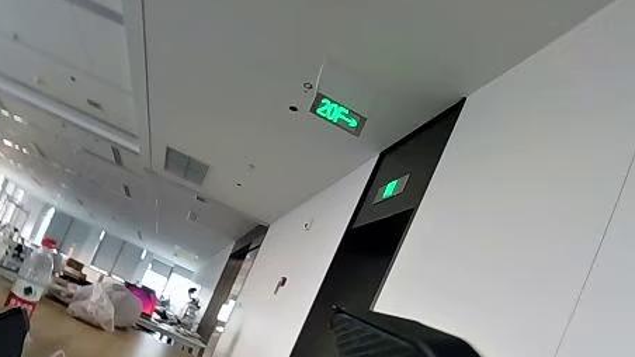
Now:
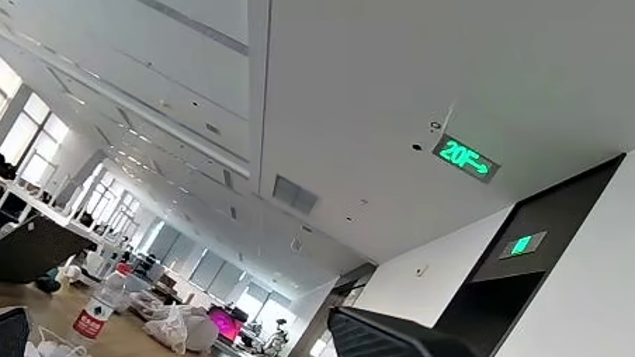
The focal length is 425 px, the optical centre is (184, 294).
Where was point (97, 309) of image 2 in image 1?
[27, 290]
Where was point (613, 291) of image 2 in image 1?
[469, 216]
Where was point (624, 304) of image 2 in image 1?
[480, 225]
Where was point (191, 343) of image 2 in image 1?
[119, 319]
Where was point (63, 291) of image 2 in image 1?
out of view
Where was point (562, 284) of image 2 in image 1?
[427, 217]
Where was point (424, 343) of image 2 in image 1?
on the gripper
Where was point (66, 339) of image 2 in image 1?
out of view
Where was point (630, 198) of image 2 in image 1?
[472, 137]
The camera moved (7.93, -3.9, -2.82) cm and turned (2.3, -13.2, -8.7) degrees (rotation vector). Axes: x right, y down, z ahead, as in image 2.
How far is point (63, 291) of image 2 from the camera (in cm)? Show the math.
Same point in image 1: out of view, so can't triangulate
Depth: about 133.3 cm
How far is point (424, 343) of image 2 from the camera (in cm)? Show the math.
Same point in image 1: it moves with the camera, so can't triangulate
Depth: about 7.0 cm
